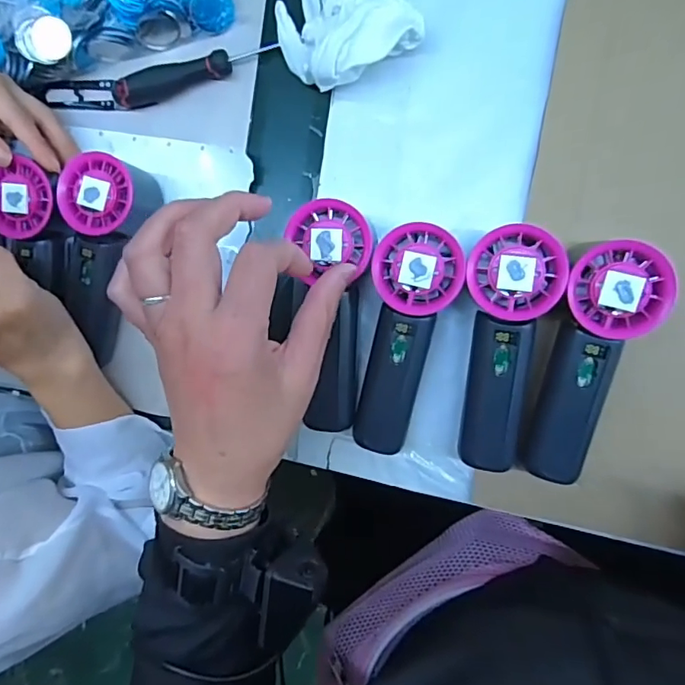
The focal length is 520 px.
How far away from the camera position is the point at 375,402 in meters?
0.35

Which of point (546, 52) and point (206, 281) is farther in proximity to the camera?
point (546, 52)

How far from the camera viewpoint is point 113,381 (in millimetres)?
416

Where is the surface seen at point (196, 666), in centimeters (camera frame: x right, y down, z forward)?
(-8.4, 18.5, 30.9)

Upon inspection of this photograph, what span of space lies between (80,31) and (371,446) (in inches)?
14.31

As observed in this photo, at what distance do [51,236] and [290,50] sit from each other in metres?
0.22

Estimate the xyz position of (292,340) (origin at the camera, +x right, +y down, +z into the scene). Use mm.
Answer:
(-27, -2, 274)

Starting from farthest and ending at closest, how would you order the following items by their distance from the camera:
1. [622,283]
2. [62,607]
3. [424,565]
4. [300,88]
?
1. [424,565]
2. [300,88]
3. [62,607]
4. [622,283]

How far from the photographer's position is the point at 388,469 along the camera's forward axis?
0.39 m

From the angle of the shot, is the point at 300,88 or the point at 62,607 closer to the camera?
the point at 62,607

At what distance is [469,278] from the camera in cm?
31.7

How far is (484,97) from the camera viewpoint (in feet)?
1.15

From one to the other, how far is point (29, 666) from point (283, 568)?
4.547ft

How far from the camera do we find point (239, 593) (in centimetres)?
30.3

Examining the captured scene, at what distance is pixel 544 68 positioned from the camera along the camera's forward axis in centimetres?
34.0

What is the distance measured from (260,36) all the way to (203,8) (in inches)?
1.75

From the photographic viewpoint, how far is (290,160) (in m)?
0.38

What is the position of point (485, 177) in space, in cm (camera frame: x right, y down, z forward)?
(10.0, -11.6, 35.6)

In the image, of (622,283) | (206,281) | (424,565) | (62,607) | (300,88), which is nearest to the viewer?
(206,281)

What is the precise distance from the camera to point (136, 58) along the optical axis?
0.38m

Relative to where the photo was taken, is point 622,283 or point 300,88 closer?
point 622,283

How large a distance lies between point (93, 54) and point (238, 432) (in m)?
0.32

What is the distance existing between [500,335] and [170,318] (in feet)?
0.65
